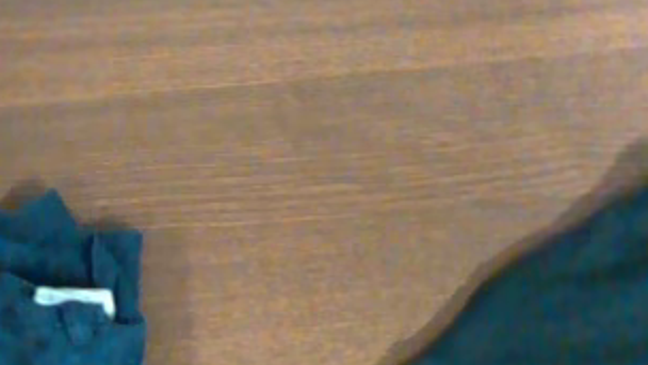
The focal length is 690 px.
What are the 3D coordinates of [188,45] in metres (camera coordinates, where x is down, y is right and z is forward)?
(-0.099, -0.100, 0.504)

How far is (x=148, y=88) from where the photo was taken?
0.49m

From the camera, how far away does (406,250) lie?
1.517 feet

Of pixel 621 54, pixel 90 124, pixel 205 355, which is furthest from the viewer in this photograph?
pixel 621 54

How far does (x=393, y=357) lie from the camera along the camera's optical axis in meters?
0.44

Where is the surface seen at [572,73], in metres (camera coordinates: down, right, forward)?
(-0.077, 0.177, 0.522)

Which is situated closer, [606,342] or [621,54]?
[606,342]

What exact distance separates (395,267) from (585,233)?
127 mm

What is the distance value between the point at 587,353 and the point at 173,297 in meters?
0.26

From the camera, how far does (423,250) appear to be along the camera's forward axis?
463 millimetres

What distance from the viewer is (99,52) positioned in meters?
0.49

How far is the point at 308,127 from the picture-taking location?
0.49m

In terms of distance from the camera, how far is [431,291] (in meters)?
0.45

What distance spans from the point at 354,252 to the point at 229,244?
8.3 centimetres

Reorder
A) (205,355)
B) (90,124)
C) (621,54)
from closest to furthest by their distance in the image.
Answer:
1. (205,355)
2. (90,124)
3. (621,54)

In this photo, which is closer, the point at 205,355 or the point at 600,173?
the point at 205,355

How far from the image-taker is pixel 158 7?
513 millimetres

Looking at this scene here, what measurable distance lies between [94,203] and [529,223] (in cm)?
29.2

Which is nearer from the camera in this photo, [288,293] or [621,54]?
[288,293]

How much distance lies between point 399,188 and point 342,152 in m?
0.05

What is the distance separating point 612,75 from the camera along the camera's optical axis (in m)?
0.52

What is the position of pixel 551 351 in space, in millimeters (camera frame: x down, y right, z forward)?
(104, 138, 435)

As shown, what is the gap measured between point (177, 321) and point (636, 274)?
0.29m
